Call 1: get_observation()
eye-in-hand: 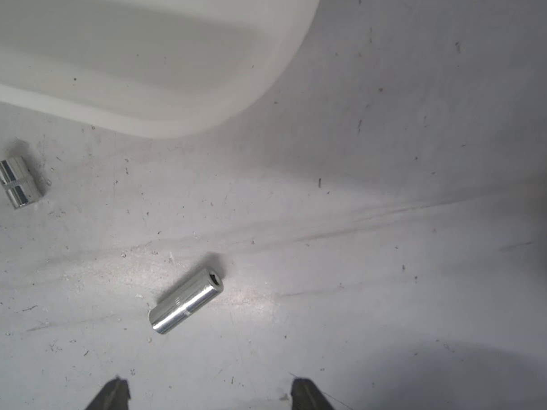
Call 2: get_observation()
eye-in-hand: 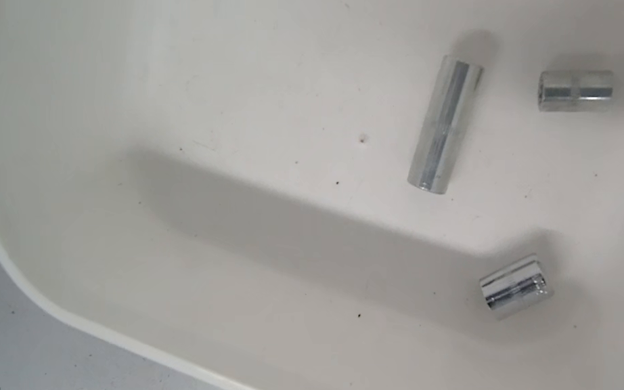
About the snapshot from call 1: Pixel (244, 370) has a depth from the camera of 19.6 centimeters.
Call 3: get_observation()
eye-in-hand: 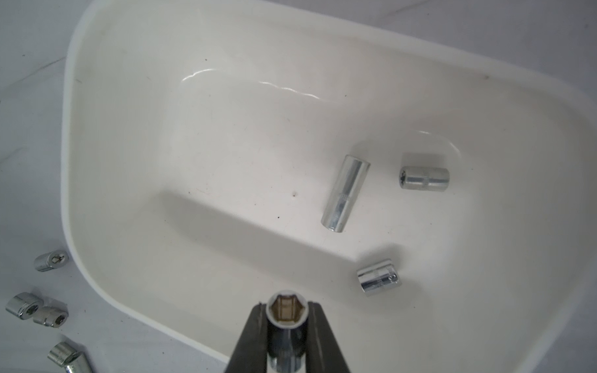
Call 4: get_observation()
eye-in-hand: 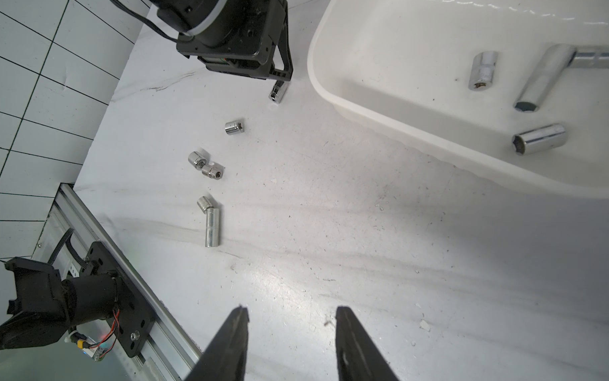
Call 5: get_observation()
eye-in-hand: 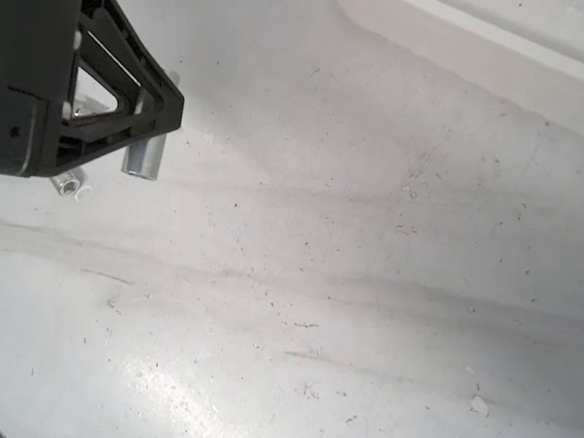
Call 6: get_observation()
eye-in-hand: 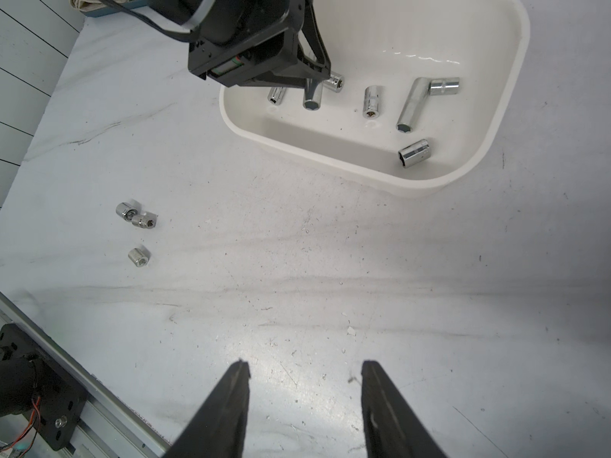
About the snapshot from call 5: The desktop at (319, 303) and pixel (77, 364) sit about 16.0 centimeters from each other.
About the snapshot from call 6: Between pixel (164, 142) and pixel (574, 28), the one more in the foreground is pixel (574, 28).
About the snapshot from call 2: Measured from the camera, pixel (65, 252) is 19.9 centimeters away.
